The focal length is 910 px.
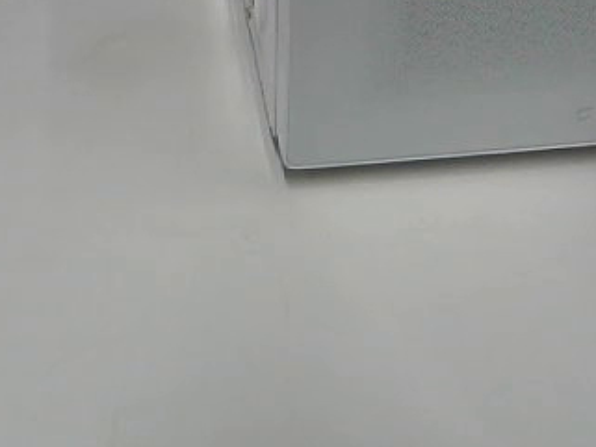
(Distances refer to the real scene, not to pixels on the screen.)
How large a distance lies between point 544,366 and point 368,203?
0.460 feet

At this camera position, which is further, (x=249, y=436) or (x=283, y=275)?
(x=283, y=275)

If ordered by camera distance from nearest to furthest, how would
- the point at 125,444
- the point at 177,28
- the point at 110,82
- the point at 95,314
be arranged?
the point at 125,444 → the point at 95,314 → the point at 110,82 → the point at 177,28

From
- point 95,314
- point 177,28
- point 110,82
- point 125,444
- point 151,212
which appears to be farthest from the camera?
point 177,28

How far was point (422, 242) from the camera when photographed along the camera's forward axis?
1.675 ft

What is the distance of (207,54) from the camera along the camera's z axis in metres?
0.63

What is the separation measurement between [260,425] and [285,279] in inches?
3.63

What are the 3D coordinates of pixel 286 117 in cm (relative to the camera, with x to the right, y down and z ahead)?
(-0.6, -5.8, 50.8)

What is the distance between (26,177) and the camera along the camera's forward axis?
541 millimetres

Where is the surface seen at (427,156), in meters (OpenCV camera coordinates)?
(0.076, -0.039, 0.543)

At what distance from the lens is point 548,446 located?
16.52 inches

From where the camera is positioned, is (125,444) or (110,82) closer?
(125,444)

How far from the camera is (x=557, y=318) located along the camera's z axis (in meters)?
0.47

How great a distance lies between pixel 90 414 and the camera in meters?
0.42

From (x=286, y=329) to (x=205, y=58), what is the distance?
24.2cm

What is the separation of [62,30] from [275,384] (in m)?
0.34

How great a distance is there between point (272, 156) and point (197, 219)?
6.9cm

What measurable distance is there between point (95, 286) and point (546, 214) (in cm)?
25.6

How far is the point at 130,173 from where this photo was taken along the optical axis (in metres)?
0.55

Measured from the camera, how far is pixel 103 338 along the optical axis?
457 millimetres

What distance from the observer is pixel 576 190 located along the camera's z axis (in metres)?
0.54

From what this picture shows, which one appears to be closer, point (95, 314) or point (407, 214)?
point (95, 314)

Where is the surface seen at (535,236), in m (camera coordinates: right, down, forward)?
(0.132, 0.007, 0.516)
